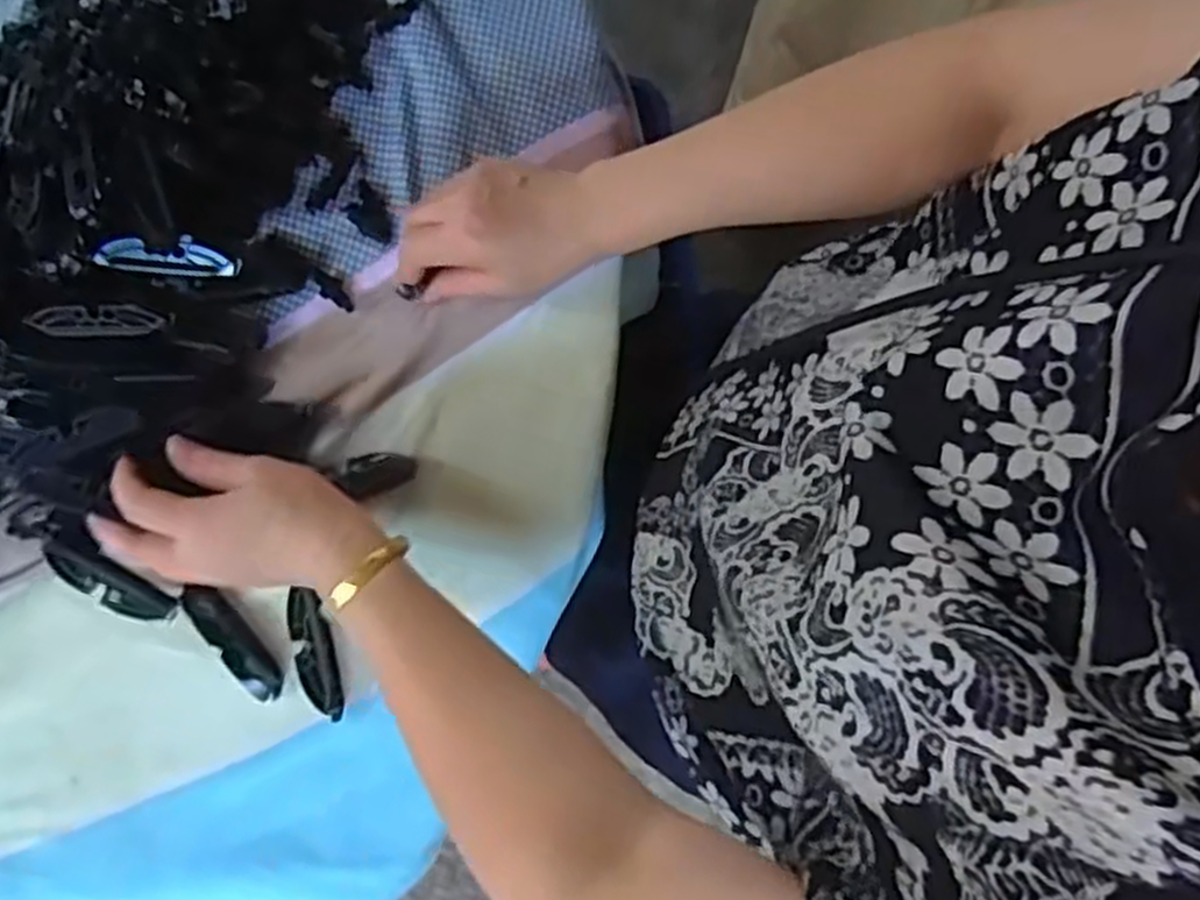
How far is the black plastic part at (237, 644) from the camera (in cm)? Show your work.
Endpoints: (188, 586), (278, 698)
Physical span ≈ 7.8 cm
Span in pixels = √((278 - 188)² + (698 - 586)²) = 144 px
Focal length ≈ 930 px
Distance = focal length × physical span / span in pixels = 930 × 7.8 / 144 = 50.4 cm
